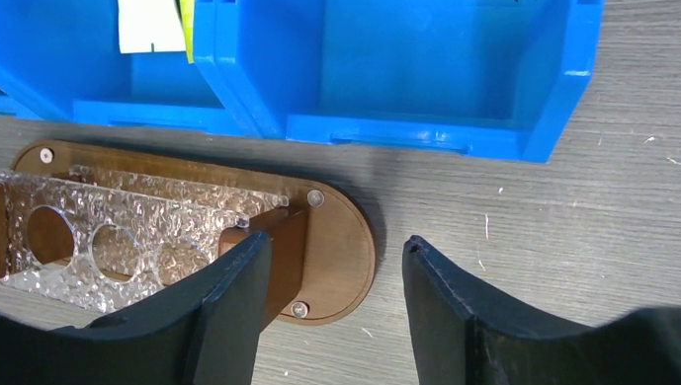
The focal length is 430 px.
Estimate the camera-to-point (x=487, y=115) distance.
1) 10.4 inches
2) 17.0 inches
1
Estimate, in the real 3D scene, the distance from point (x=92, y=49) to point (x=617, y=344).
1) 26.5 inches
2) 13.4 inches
2
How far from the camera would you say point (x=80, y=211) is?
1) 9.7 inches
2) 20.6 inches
1
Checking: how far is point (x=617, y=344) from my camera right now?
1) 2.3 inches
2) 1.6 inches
2
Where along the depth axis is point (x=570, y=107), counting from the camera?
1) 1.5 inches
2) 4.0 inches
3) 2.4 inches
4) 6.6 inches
4
